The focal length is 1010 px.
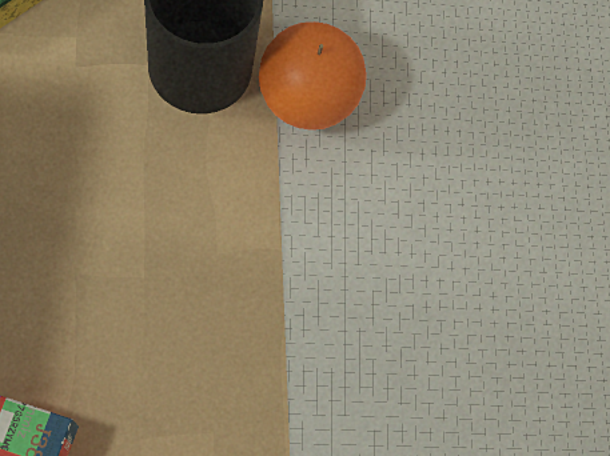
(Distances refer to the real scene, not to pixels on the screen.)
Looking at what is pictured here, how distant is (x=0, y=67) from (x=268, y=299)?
236 mm

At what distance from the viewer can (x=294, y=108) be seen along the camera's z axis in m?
0.636

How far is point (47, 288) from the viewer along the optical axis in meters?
0.630

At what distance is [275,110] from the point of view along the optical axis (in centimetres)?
64.8

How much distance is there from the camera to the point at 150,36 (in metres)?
0.613

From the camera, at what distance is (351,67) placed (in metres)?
0.635

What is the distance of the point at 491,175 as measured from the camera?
690mm

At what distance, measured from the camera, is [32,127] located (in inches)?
25.96

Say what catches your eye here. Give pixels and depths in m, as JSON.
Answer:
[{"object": "mug", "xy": [202, 12], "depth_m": 0.681}]

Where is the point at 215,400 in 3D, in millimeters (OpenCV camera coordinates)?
(-55, 106, 622)

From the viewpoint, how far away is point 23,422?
56.5cm

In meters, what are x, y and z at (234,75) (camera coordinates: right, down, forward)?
(-0.044, -0.096, 0.636)
